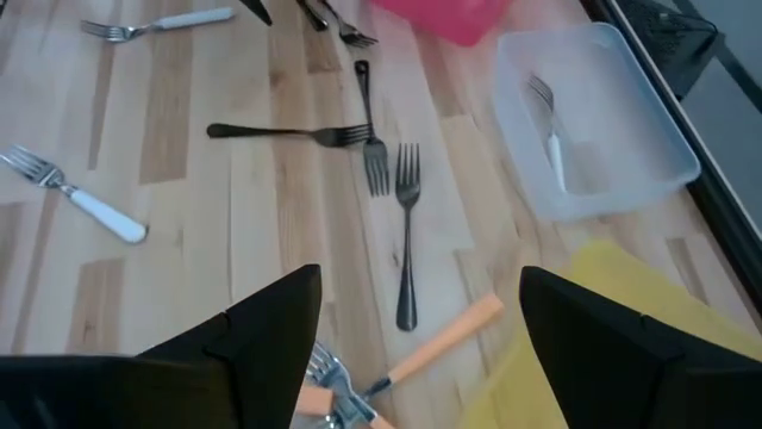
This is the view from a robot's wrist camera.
What is the distance that the fingertips are from the white-handled fork at (41, 172)? I need it in meters. Just the number. 0.446
What is the distance that the fingertips are from the dark fork at (408, 156)? I need it in meters. Just the number. 0.292
